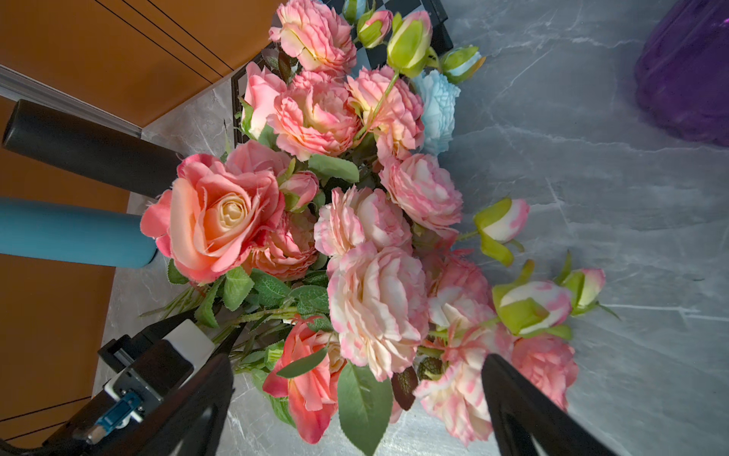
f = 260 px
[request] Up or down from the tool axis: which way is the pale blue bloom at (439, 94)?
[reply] Up.
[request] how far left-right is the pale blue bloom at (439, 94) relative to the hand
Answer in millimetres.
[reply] Right by 63 mm.
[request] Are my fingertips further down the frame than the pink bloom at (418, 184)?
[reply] Yes.
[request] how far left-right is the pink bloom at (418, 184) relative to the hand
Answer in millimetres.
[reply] Right by 41 mm.
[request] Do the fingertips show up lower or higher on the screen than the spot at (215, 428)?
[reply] Higher.
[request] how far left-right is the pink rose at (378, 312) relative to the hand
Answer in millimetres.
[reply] Right by 11 mm.
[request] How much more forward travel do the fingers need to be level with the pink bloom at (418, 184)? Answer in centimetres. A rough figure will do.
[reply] 10 cm.
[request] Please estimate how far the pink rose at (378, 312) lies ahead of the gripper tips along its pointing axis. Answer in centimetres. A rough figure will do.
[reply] 4 cm.
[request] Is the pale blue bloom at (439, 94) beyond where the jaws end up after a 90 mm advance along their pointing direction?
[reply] Yes.
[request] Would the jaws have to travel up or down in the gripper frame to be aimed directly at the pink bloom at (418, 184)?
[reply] Up.
